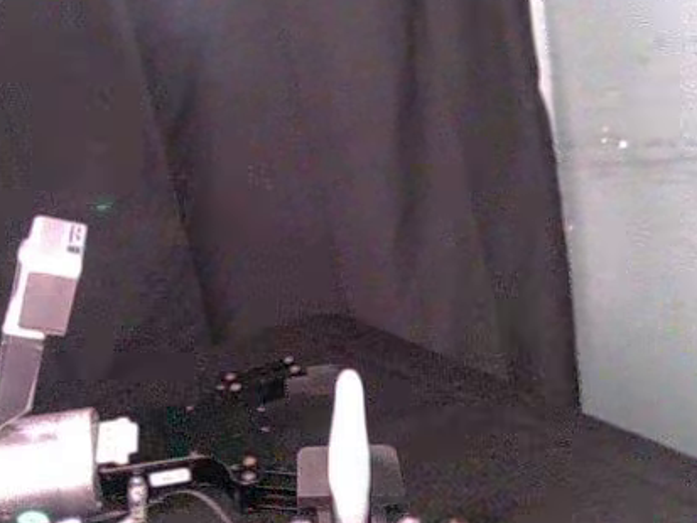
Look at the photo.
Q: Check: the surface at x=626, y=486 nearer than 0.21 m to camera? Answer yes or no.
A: no
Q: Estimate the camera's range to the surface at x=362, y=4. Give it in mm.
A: Maybe 824 mm.
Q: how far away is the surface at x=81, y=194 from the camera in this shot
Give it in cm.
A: About 74.5 cm.
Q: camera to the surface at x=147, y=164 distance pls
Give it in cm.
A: 77.6 cm.
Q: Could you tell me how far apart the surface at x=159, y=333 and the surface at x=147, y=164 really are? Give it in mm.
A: Just about 214 mm.
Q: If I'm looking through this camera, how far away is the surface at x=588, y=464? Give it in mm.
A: Somewhere near 516 mm.
